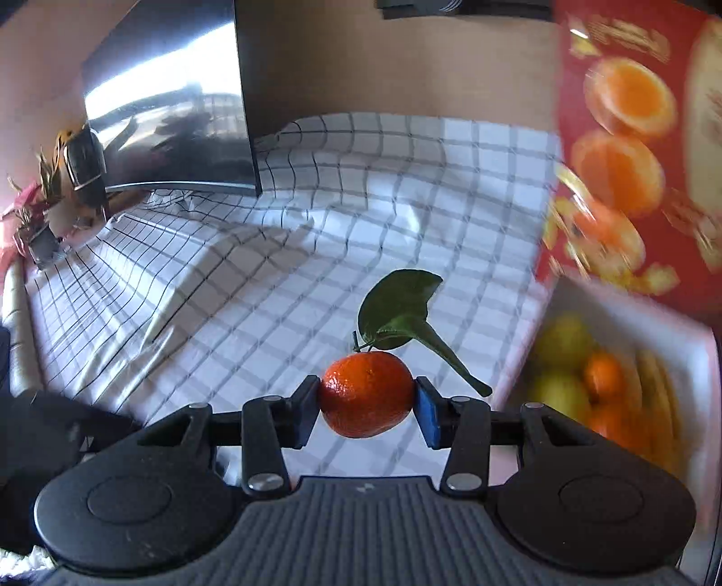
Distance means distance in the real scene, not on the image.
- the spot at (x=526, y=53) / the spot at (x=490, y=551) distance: 0.413 metres
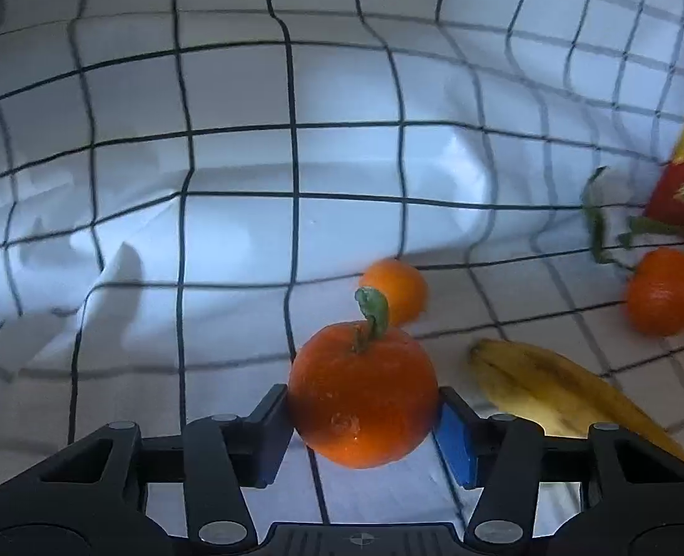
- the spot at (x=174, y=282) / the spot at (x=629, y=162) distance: 0.285 metres
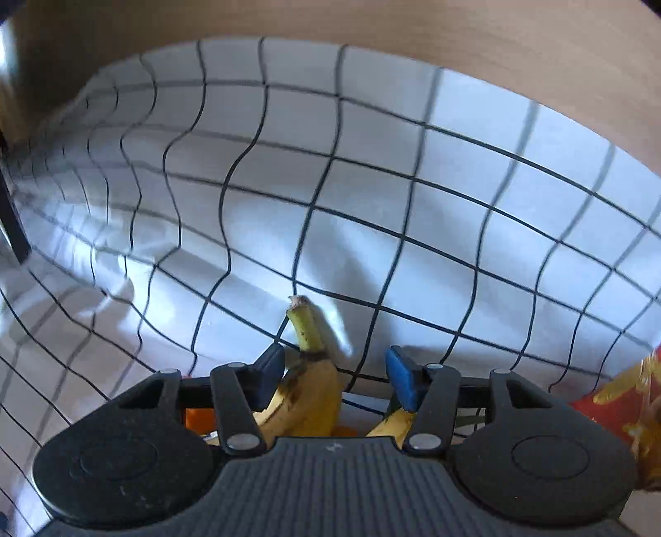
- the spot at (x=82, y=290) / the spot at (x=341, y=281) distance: 0.204 metres
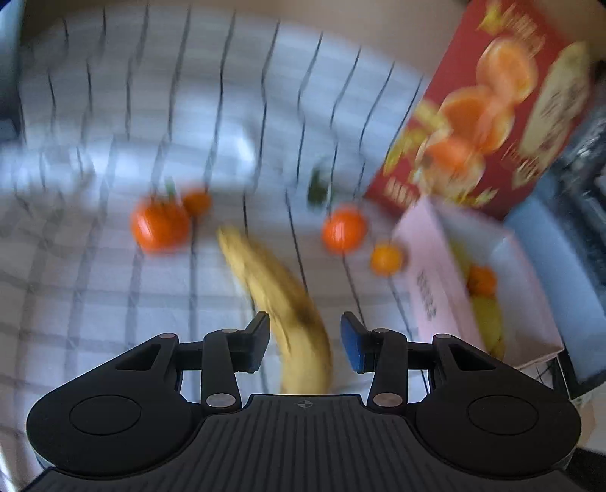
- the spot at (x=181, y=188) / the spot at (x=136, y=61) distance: 0.155 metres
